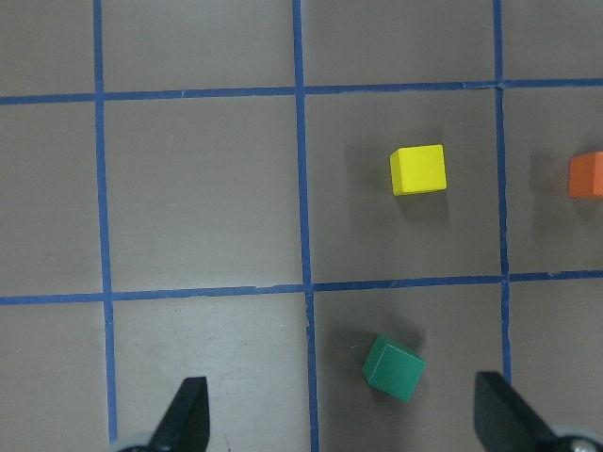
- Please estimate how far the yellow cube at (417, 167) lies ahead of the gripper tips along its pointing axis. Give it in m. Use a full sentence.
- The forward offset of the yellow cube at (417, 167) from the gripper's fingertips along the gripper's axis is 0.333 m.
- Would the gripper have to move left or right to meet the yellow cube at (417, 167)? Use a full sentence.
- To grasp the yellow cube at (417, 167), the jaws have to slide right.
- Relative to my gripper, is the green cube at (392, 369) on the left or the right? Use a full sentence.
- To line up with the green cube at (392, 369), the gripper must shift right.
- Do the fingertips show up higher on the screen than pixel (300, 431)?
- Yes.
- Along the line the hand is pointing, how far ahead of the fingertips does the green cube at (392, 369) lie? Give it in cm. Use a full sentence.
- Projected onto the approach axis, the distance from the fingertips to the green cube at (392, 369) comes to 30.7 cm.
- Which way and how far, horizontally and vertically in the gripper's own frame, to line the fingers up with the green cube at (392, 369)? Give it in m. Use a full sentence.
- To line the gripper up with the green cube at (392, 369) in its own frame, it should move 0.082 m right and 0.134 m down.
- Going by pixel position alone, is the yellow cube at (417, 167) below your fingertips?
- No.
